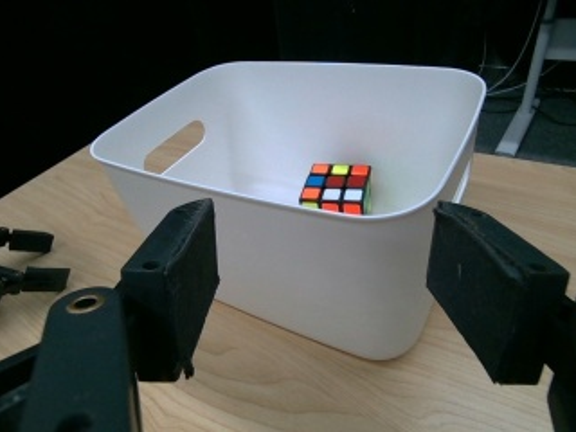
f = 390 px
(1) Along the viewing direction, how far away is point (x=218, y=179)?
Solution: around 16.9 inches
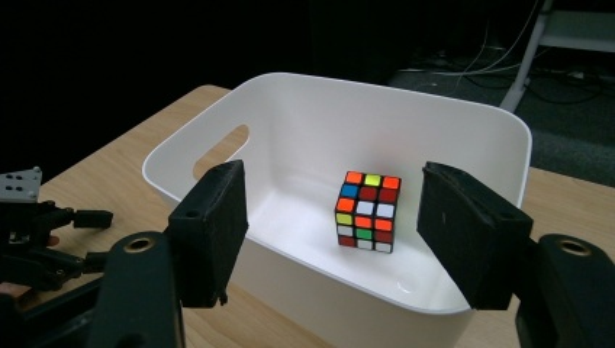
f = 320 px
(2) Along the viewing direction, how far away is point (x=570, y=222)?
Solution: around 12.7 inches
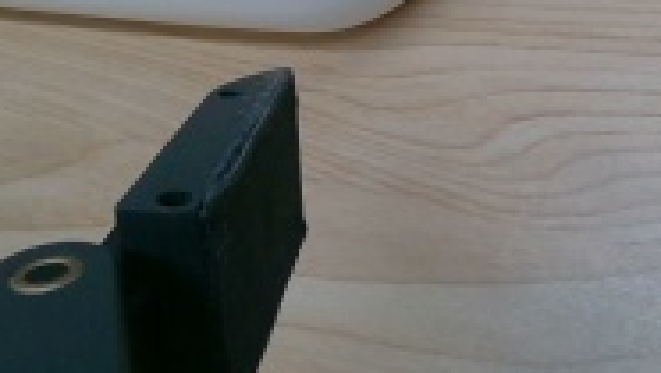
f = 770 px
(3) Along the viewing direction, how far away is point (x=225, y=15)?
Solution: around 7.5 inches
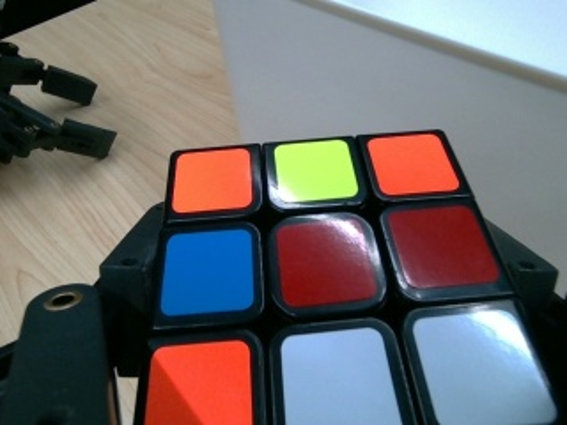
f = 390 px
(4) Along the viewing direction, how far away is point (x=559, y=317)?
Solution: around 2.8 inches
